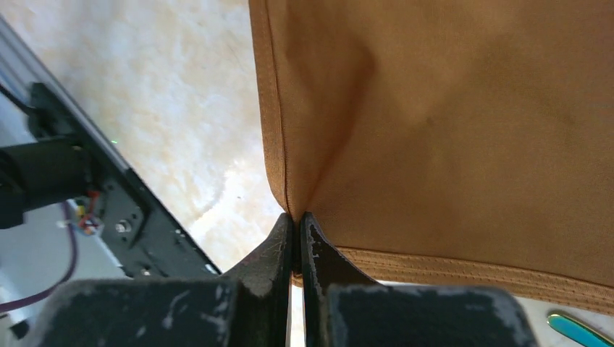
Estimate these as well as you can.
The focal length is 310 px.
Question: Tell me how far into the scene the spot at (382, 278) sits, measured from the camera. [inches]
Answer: 7.2 inches

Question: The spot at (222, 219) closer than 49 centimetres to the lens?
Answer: Yes

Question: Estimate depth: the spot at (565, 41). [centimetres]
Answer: 13.1 centimetres

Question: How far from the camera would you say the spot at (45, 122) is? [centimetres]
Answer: 33.6 centimetres

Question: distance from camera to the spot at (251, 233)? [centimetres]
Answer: 25.1 centimetres

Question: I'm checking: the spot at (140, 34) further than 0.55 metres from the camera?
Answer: No

